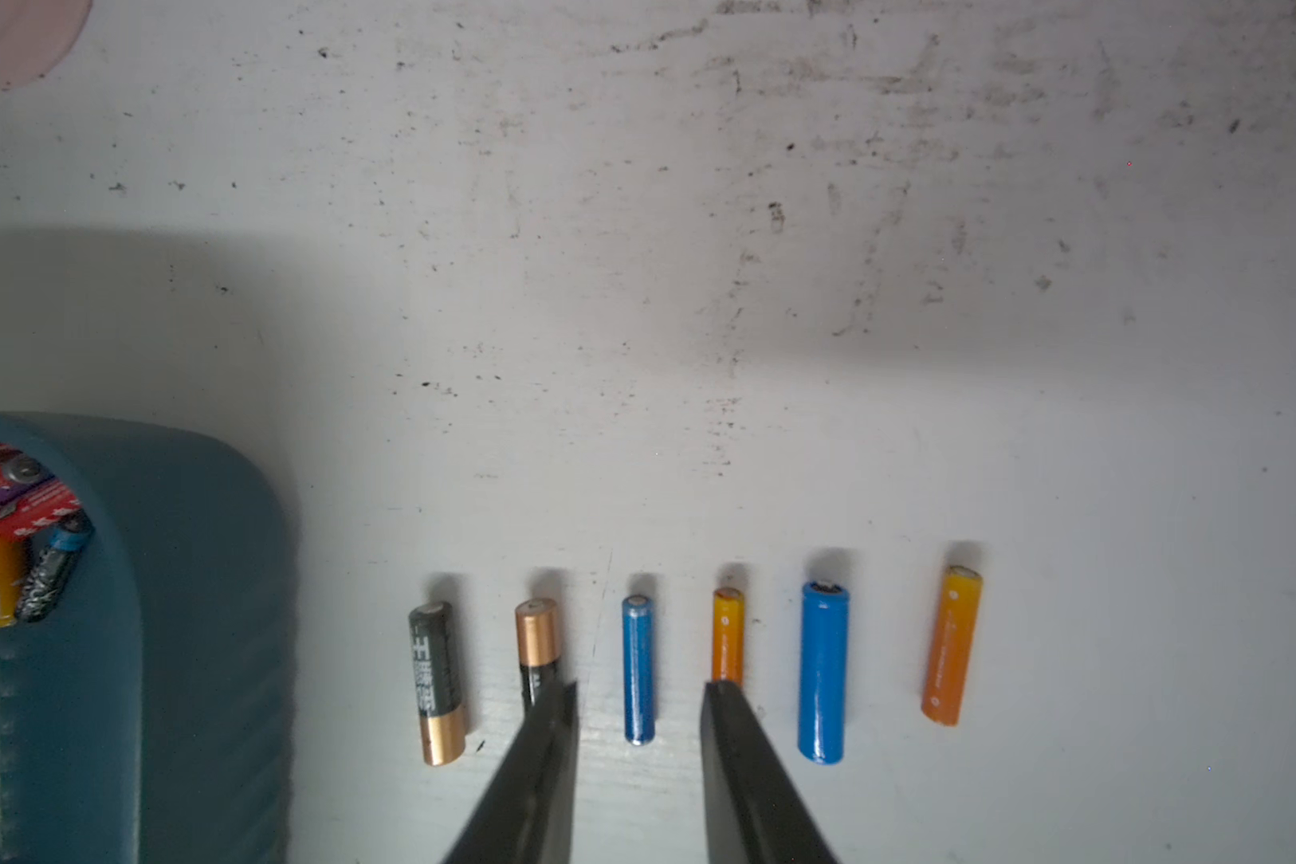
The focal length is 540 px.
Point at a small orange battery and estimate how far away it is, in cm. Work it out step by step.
Location: (963, 582)
Edge pixels: (938, 722), (965, 567)
Size in pixels = √((965 - 938)² + (722 - 567)²) = 157 px
Physical size ≈ 4.5 cm
Depth = focal length × physical size / size in pixels = 540 × 4.5 / 157 = 15.5 cm
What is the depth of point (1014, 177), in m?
0.161
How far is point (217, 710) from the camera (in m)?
0.159
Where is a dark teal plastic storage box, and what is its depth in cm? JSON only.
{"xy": [76, 748], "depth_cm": 21.6}
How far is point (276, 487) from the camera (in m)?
0.199
